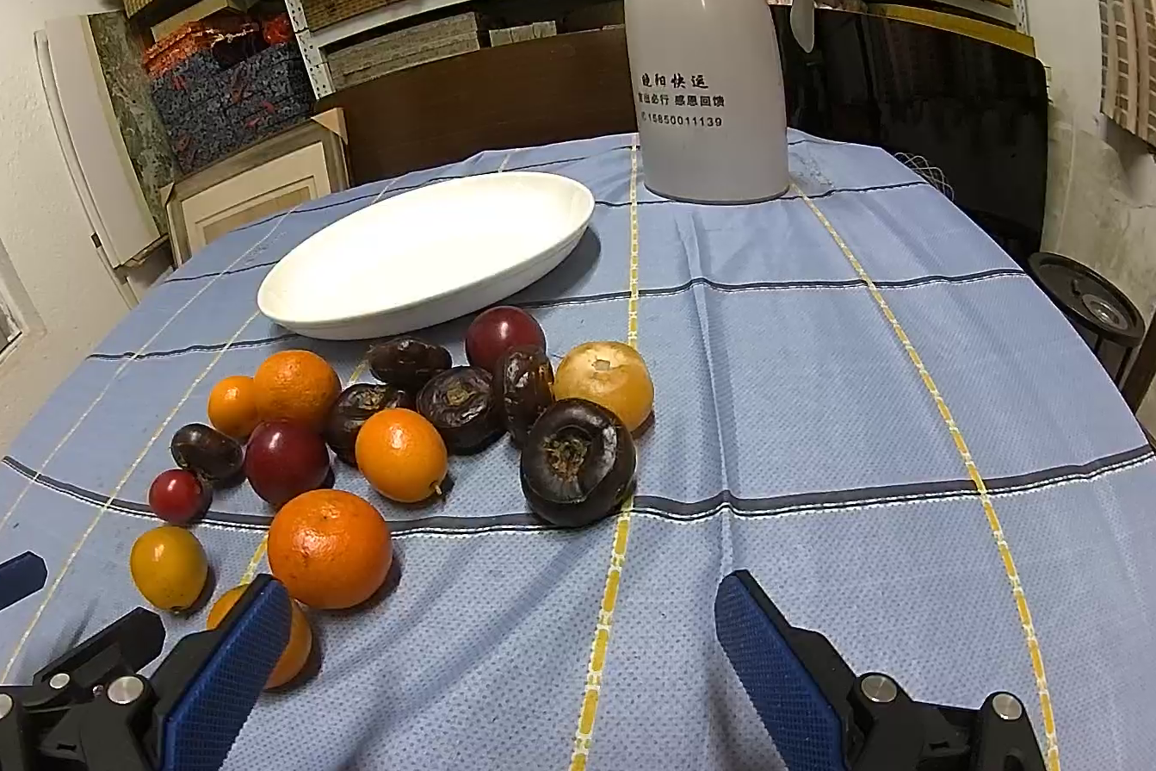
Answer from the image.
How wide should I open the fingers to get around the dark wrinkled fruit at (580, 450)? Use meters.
0.04 m
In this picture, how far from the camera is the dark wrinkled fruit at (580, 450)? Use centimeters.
19 cm
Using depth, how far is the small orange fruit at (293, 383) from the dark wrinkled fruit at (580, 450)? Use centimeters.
14 cm
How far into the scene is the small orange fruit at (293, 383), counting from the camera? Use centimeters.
24 cm
